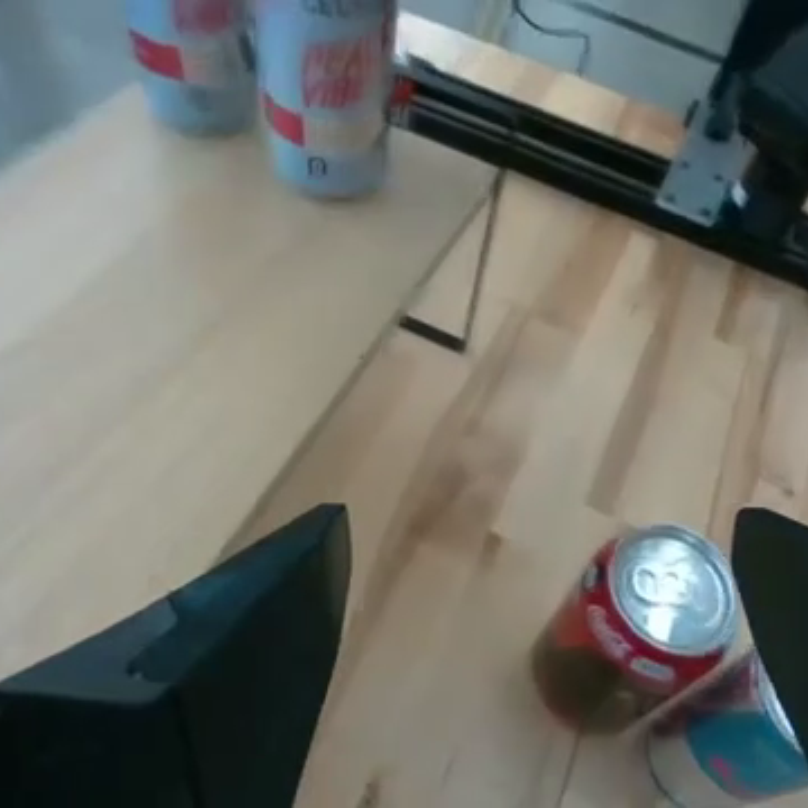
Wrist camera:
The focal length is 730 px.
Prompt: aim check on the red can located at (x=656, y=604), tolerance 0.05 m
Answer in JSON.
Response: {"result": false}

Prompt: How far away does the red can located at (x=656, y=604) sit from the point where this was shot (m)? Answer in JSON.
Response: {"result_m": 0.282}

